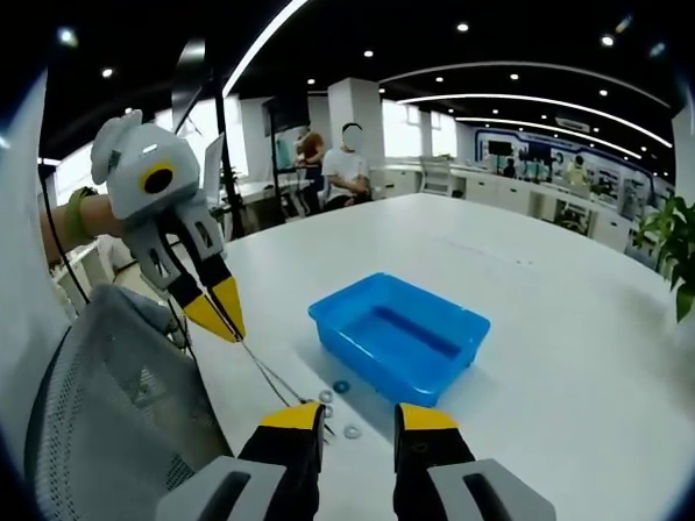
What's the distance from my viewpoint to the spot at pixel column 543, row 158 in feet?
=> 11 ft.
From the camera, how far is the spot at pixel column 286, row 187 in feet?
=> 7 ft.
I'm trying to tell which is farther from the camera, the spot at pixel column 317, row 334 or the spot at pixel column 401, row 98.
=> The spot at pixel column 401, row 98.
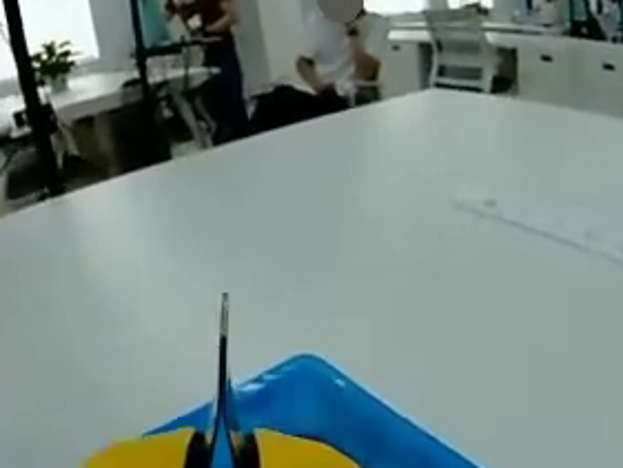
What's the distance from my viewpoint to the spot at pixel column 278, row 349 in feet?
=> 1 ft.
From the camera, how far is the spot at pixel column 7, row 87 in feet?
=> 10 ft.
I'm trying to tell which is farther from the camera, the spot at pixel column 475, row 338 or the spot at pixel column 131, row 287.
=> The spot at pixel column 131, row 287.
